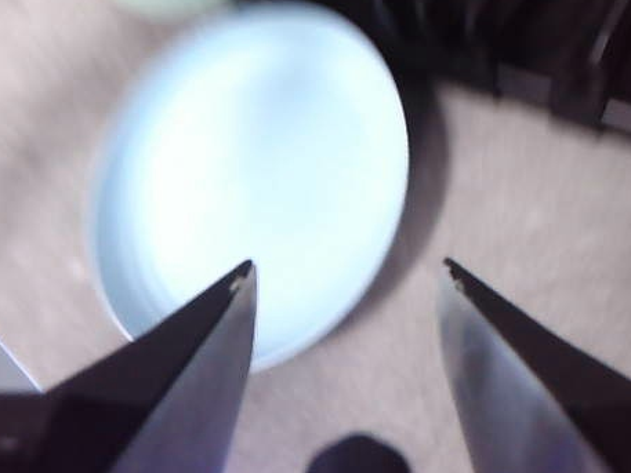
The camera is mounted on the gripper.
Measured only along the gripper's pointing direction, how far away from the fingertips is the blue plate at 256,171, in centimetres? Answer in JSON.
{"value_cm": 21.3}
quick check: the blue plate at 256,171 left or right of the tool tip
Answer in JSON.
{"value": "left"}
